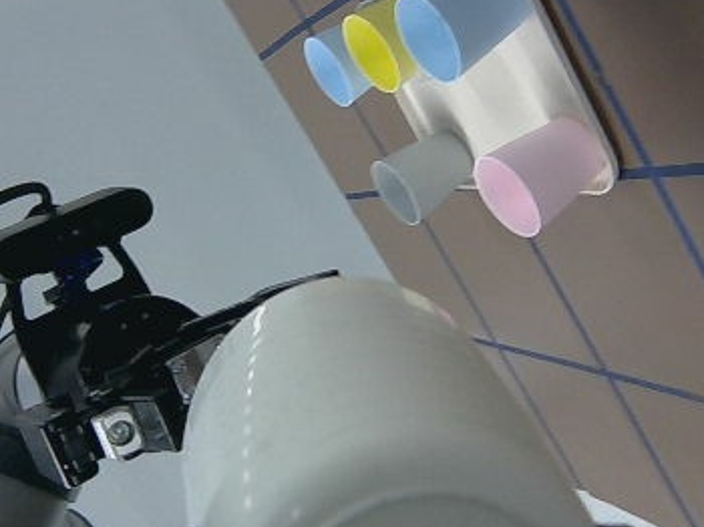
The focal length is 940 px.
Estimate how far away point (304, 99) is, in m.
1.25
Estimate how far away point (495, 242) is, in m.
1.01
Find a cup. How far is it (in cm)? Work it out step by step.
Position in the image: (530, 180)
Edge pixels: (491, 212), (583, 125)
Span in pixels = sqrt((583 - 491)^2 + (212 - 125)^2) = 127 px
True span ≈ 10.3 cm
Depth = focal length * true span / span in pixels = 940 * 10.3 / 127 = 76.2 cm
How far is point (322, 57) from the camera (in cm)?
90.9
